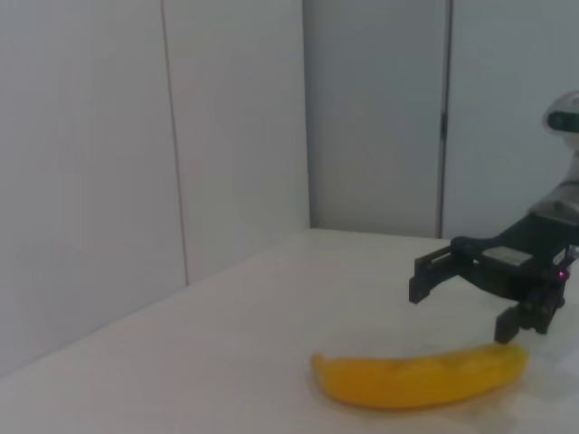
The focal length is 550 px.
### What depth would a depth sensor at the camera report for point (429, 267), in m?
The distance between the lens and point (429, 267) is 0.461 meters.

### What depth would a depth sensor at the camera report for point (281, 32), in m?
The distance between the lens and point (281, 32) is 0.916 meters.

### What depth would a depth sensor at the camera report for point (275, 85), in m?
The distance between the lens and point (275, 85) is 0.912 meters.

